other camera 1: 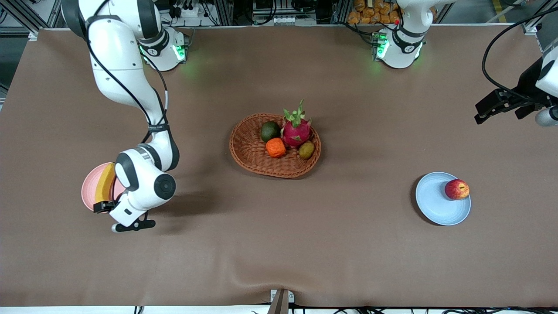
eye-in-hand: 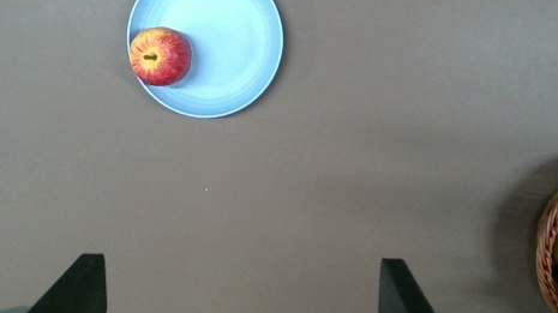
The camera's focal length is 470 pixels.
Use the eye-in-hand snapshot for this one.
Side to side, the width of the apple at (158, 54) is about 7.3 cm.
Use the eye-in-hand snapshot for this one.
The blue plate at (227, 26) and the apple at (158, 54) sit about 9.8 cm from each other.
